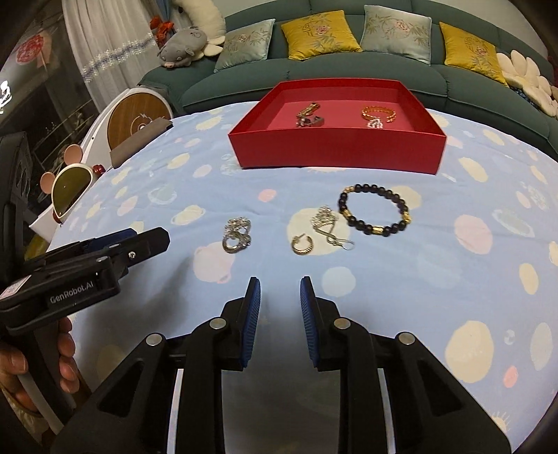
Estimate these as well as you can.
From where the camera sits, does the surface at (291,233) lie nearer than the surface at (201,326)? Return a boolean. -> False
What's the range from the camera to the surface at (341,69) in mm? -> The surface at (341,69) sits about 701 millimetres away.
Checking: how far is the surface at (253,307) from the surface at (241,364) in mm? -> Straight line: 34 millimetres.
What's the camera depth reading for the surface at (402,70) in mm? -> The camera is 600 millimetres from the surface at (402,70).
depth from camera for the surface at (253,307)
In mm, please. -> It's roughly 96 millimetres from the lens.
distance from camera to the surface at (209,139) in mm? -> Its depth is about 355 millimetres.
